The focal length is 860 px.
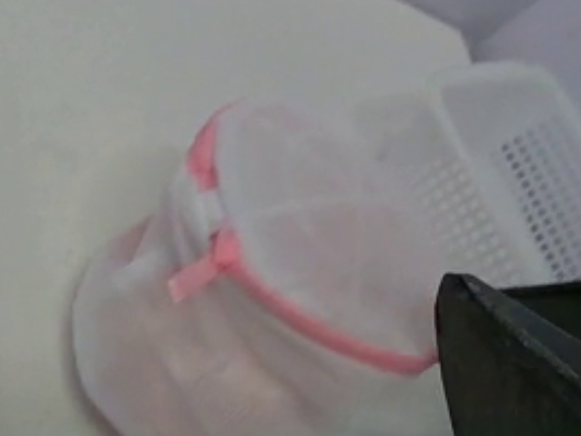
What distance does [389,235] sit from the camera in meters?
0.454

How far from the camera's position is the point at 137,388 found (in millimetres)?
423

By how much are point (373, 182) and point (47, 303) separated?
190 millimetres

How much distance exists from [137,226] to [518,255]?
28.2 centimetres

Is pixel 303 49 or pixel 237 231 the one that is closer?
pixel 237 231

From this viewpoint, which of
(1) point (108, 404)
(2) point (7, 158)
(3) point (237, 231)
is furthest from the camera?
(2) point (7, 158)

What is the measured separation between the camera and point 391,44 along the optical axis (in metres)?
0.872

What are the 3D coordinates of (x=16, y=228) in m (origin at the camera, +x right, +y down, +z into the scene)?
(-0.151, 0.006, 0.466)

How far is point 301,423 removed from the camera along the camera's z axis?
41.2cm

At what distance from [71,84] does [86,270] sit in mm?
131

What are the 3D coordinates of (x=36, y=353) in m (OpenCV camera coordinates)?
(-0.132, 0.070, 0.442)

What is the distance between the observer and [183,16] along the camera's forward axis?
0.654m

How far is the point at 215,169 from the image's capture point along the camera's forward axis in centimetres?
39.0

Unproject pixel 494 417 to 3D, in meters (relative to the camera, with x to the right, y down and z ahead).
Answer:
(0.028, 0.027, 0.120)

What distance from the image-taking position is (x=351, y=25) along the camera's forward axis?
2.735 ft

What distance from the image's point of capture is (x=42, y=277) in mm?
464

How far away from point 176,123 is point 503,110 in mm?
360

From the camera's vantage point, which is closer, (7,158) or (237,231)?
(237,231)

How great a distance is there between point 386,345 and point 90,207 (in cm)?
20.8

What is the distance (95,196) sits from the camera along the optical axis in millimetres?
515

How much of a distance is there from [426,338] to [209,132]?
14.3cm

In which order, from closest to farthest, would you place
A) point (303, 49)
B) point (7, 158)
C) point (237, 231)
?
point (237, 231) → point (7, 158) → point (303, 49)
